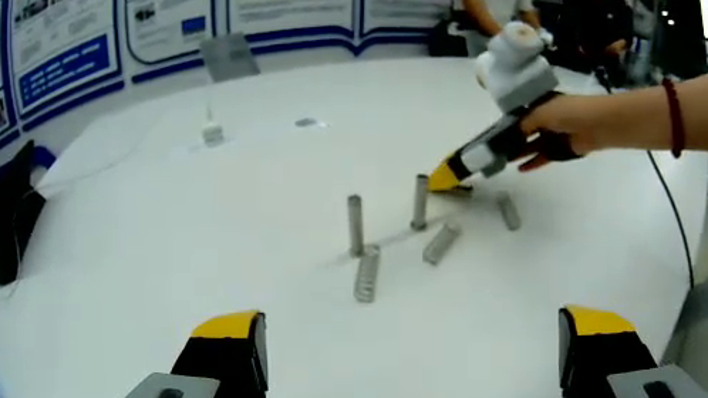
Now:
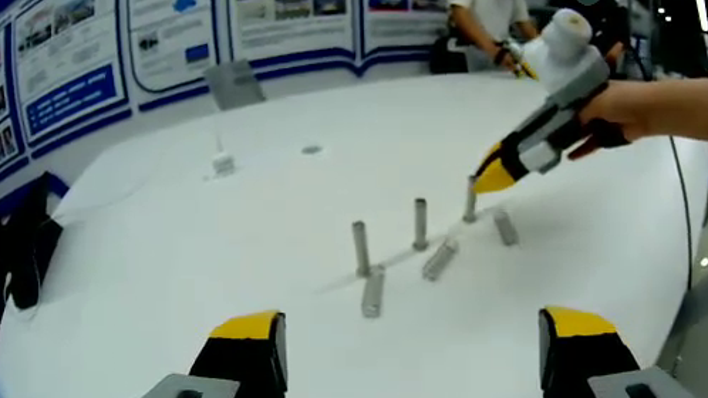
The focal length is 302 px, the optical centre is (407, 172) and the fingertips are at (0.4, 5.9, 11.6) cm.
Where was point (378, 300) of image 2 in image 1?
[373, 282]
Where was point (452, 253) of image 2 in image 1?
[454, 236]
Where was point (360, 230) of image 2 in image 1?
[355, 206]
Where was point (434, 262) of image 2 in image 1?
[436, 244]
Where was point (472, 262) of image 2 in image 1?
[474, 246]
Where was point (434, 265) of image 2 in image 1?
[436, 247]
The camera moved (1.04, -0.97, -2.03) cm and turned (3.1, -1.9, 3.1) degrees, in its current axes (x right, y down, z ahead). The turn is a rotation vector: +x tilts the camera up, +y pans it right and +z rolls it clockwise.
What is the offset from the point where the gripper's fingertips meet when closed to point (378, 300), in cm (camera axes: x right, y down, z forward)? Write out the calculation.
In image 1: (373, 282)
Lens distortion: small
Corrected for the turn = (373, 282) rotated by (-3.1, 1.9, -3.1) degrees = (389, 302)
Shift in x = 389 - 378 = 11 px
Pixels from centre = 389 - 407 = -18 px
Depth = (focal length · move right - pixels from centre · move ahead) / shift = (302 · 1.04 - (-18) · (-2.03)) / 11 = (314.08 - 36.54) / 11 = 277.54 / 11 = 25.2 cm
Right of the camera ≈ -2.6 cm
Down from the camera ≈ 11.5 cm
From the fingertips = (right, down, depth) - fingertips = (-2.6, 11.5, 25.2) - (0.4, 5.9, 11.6) = (-3.0, 5.6, 13.6) cm
Between the fingers? no
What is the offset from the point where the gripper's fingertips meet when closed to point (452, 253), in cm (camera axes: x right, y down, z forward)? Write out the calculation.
In image 1: (454, 236)
Lens distortion: too large to triangulate
Depth ≈ 29.8 cm
Right of the camera ≈ 4.7 cm
Down from the camera ≈ 8.3 cm
From the fingertips = (right, down, depth) - fingertips = (4.7, 8.3, 29.8) - (0.4, 5.9, 11.6) = (4.3, 2.4, 18.2) cm
Between the fingers? no
